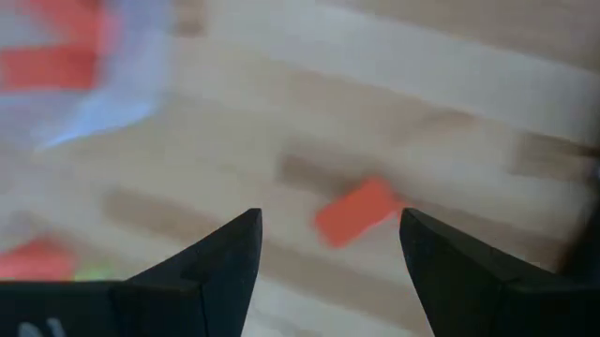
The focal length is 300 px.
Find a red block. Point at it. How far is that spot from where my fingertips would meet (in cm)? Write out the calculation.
Where the fingertips would meet: pixel (333, 222), depth ≈ 10.9 cm
Red block: pixel (357, 212), depth ≈ 22.0 cm
Ahead = object depth − fingertip depth = 22.0 − 10.9 = 11.1 cm
Right of the fingertips ≈ 2.8 cm
Down from the fingertips ≈ 1.2 cm
Straight-line distance = √(ahead² + right² + down²) = √(11.1² + 2.8² + 1.2²) = 11.5 cm
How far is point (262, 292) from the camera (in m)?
0.265
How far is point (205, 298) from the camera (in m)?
0.062
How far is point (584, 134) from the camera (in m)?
0.200
